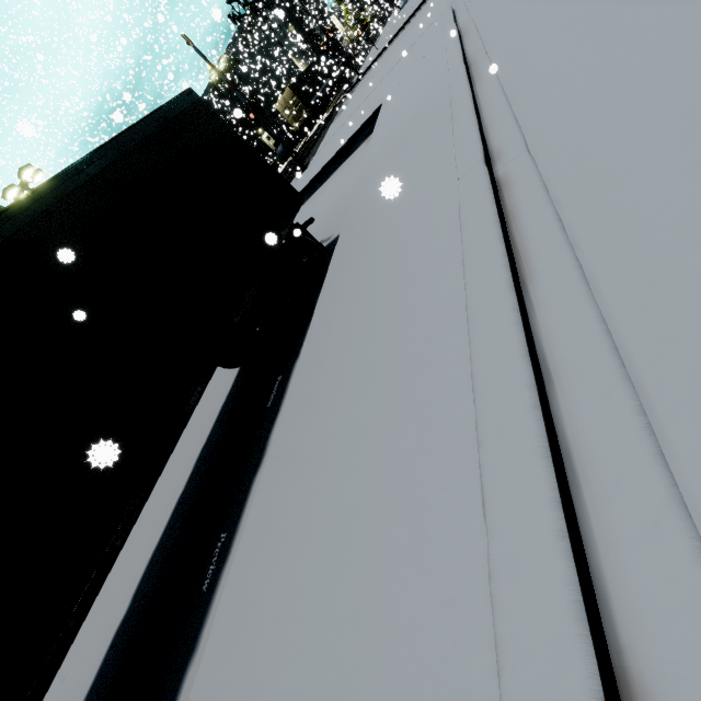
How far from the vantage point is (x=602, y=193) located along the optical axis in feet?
9.12

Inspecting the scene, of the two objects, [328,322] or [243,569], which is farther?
[328,322]

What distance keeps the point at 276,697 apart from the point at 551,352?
8.84 ft

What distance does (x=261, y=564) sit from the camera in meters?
2.89

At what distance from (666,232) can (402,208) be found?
3.36m

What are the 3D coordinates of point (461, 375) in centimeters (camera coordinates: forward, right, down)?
(245, 78, 17)

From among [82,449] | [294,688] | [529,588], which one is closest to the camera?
[529,588]

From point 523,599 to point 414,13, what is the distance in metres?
34.9

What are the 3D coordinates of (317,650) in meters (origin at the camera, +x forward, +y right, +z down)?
(2.07, -0.20, 1.77)

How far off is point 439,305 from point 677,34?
3315 millimetres

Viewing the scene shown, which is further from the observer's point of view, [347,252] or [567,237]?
[347,252]

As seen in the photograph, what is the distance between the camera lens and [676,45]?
10.3ft

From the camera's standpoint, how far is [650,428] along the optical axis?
5.49ft

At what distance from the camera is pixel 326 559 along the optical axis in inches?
94.7

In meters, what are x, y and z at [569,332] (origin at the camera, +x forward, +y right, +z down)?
(2.23, 1.39, -0.11)

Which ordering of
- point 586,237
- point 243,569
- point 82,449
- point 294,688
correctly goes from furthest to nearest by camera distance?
point 82,449
point 243,569
point 586,237
point 294,688

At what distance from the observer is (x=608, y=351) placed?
1.99 m

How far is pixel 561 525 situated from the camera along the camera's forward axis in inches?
60.0

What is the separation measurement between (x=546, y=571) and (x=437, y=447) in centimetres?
89

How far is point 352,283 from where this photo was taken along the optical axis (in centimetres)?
488

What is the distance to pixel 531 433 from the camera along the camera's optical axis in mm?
1816

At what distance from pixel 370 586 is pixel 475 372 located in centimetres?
144
